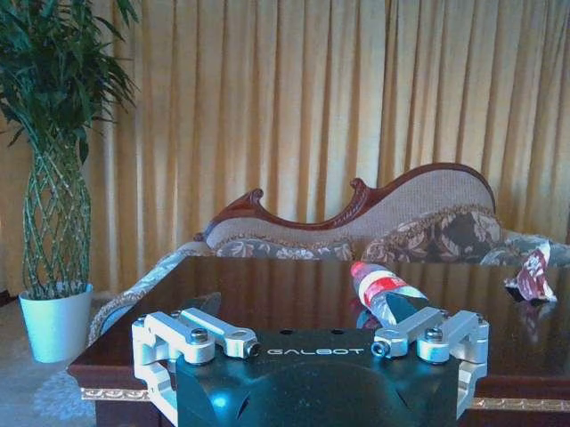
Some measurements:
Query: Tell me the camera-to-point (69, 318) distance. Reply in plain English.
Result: Looks like 1.79 meters.
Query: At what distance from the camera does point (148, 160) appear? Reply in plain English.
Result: Depth: 2.41 meters.
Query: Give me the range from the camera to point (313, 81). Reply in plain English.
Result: Point (313, 81) sits about 2.39 meters away.
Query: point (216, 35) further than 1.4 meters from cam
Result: yes
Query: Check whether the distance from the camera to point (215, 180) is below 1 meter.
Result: no
